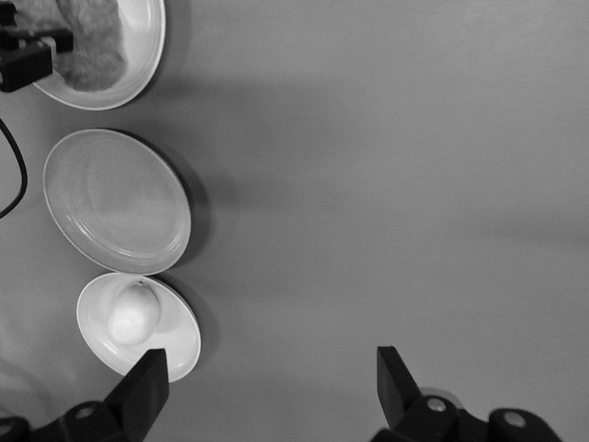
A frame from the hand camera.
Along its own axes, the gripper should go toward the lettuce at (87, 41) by 8.2 inches to the left and 8.9 inches up.
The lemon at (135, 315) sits 19.0 inches from the camera.
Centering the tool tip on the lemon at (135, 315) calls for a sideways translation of 8.1 inches to the left.
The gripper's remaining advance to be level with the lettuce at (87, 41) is 9.4 inches.
